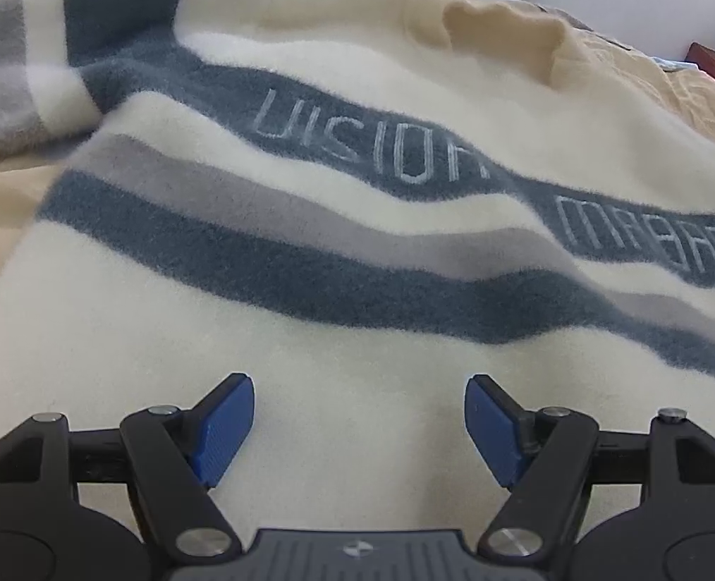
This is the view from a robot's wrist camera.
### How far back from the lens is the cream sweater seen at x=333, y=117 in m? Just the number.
0.298

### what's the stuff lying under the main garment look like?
pale peach fabric

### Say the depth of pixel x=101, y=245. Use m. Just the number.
0.185

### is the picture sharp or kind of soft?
it's a bit soft and grainy, but the main shapes are still easy to make out.

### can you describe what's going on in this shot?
a fuzzy cream sweater with dark blue-grey and taupe stripes is spread out in front of an open gripper. the gripper is black with blue pads on its fingers, and nothing is held between them. some pale peach fabric shows around the edges.

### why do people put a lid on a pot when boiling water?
it traps heat so the water boils faster.

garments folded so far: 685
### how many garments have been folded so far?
685 garments have been folded so far.

